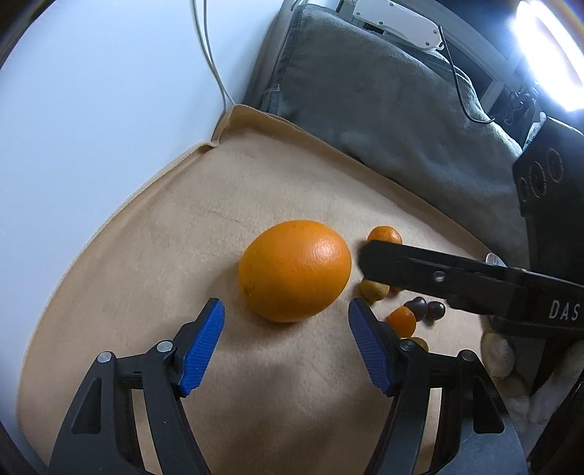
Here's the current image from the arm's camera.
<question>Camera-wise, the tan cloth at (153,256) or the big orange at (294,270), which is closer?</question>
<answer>The big orange</answer>
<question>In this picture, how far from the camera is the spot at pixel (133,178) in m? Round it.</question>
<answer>Approximately 0.14 m</answer>
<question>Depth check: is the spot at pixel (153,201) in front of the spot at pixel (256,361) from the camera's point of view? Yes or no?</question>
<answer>No</answer>
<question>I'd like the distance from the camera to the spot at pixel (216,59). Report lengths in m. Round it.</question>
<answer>Approximately 0.15 m</answer>
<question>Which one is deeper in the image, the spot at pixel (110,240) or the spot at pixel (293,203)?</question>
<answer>The spot at pixel (293,203)</answer>
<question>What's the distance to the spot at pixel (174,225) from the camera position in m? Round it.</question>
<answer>Approximately 0.16 m</answer>
